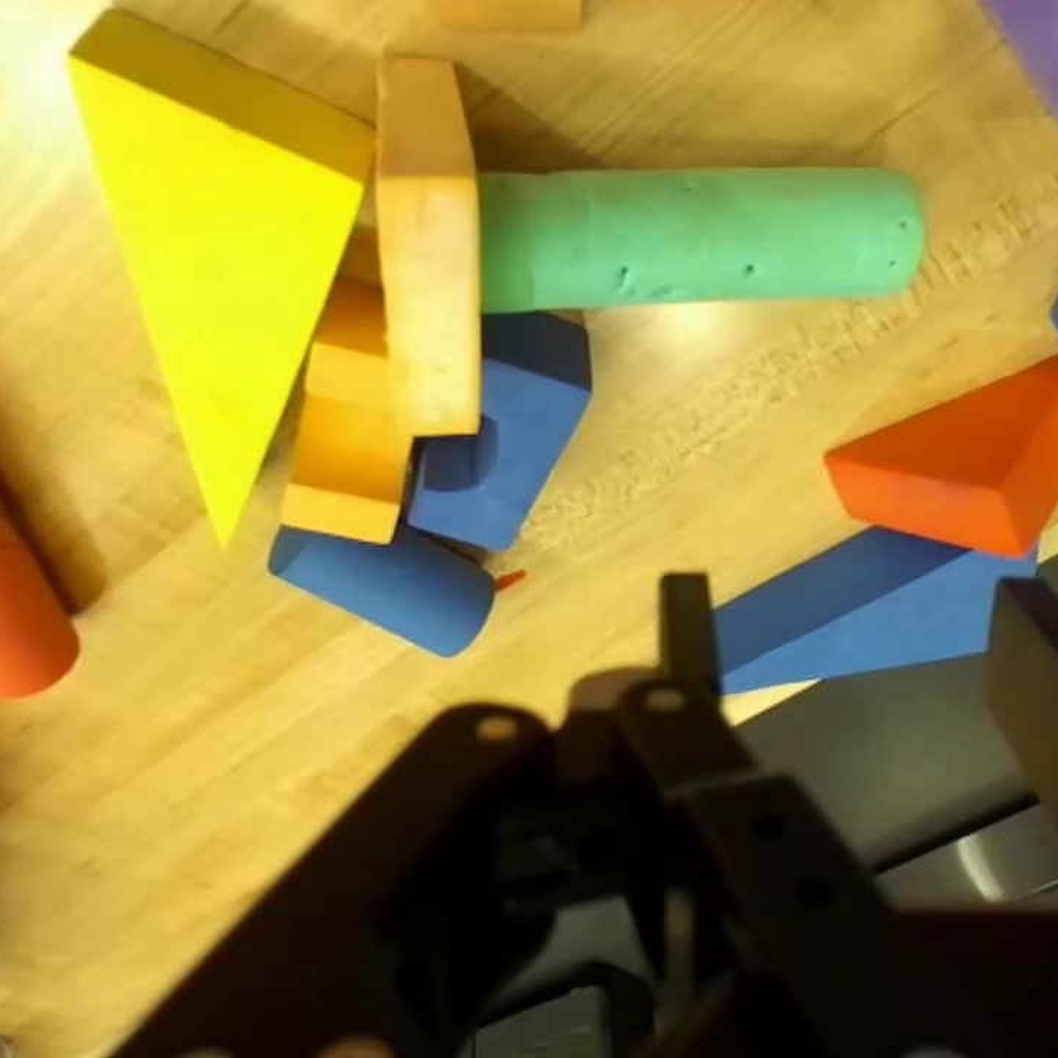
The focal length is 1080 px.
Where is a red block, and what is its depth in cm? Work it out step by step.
Pixel: (954, 479)
Endpoints: (952, 399), (1018, 556)
Span in pixels = √((1018 - 952)² + (556 - 399)²) = 170 px
Physical span ≈ 6.1 cm
Depth = focal length · physical span / span in pixels = 1080 · 6.1 / 170 = 38.8 cm
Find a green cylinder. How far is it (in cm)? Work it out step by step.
Pixel: (601, 240)
Endpoints: (700, 171), (703, 301)
Span in pixels = √((703 - 700)² + (301 - 171)²) = 130 px
Physical span ≈ 3.5 cm
Depth = focal length · physical span / span in pixels = 1080 · 3.5 / 130 = 29.1 cm
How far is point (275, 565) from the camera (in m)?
0.381
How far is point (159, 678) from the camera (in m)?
0.457
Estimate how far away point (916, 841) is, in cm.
243.8
